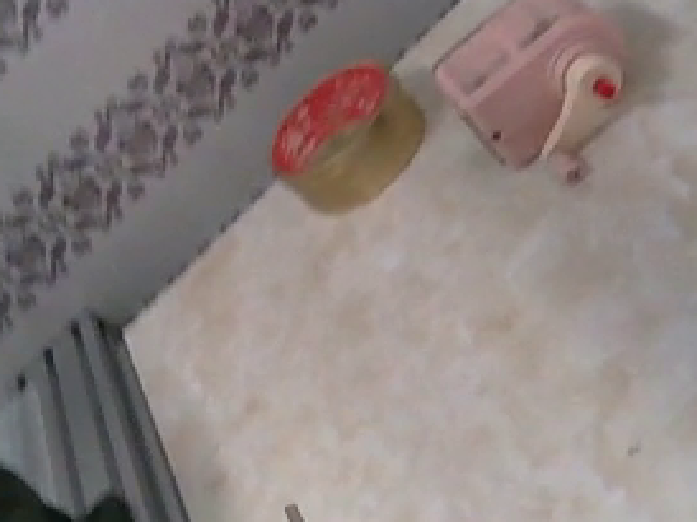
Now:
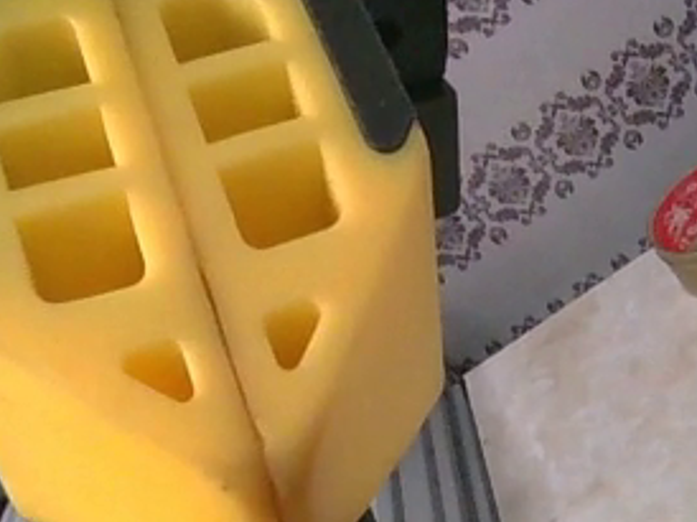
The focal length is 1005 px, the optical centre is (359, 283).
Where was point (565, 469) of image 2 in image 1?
[223, 398]
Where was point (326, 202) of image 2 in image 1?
moved
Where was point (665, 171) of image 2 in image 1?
[281, 103]
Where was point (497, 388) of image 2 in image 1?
[155, 338]
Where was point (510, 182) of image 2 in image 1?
[137, 134]
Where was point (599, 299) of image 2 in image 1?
[238, 234]
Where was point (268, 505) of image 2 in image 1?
moved
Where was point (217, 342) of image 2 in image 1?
moved
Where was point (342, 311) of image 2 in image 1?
moved
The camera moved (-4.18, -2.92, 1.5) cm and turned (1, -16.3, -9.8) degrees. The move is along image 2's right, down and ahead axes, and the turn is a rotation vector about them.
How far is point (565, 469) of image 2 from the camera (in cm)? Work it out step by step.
In image 1: (223, 398)
Lens distortion: small
Corrected for the turn = (223, 398) rotated by (-1, 16.3, 9.8) degrees = (490, 415)
Parallax in x = 490 − 565 = -75 px
Pixels from centre = 490 − 359 = 131 px
Depth = (focal length × move right − pixels from centre × move ahead) / parallax = (1005 × (-4.18) − 131 × 1.5) / (-75) = (-4200.9 − 196.5) / (-75) = -4397.4 / (-75) = 58.6 cm
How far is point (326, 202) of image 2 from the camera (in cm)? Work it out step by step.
In image 1: it moved, so can't triangulate
Estimated depth ≈ 10.0 cm
